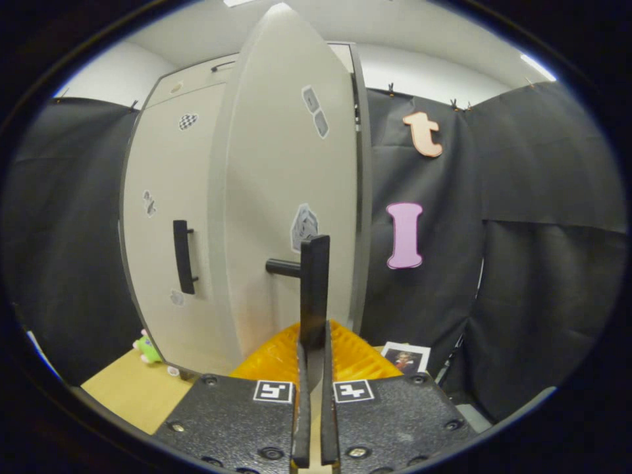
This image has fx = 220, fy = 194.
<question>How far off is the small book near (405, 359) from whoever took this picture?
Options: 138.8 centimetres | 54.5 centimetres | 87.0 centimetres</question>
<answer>54.5 centimetres</answer>
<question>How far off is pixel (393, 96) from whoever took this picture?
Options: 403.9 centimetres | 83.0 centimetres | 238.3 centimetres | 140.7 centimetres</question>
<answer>83.0 centimetres</answer>
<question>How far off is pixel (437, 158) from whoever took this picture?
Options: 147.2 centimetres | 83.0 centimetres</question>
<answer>83.0 centimetres</answer>
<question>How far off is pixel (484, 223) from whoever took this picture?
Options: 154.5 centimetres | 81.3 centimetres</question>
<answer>81.3 centimetres</answer>
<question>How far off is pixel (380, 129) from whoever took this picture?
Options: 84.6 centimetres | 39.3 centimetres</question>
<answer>84.6 centimetres</answer>
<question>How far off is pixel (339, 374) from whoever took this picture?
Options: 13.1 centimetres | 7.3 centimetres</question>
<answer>7.3 centimetres</answer>
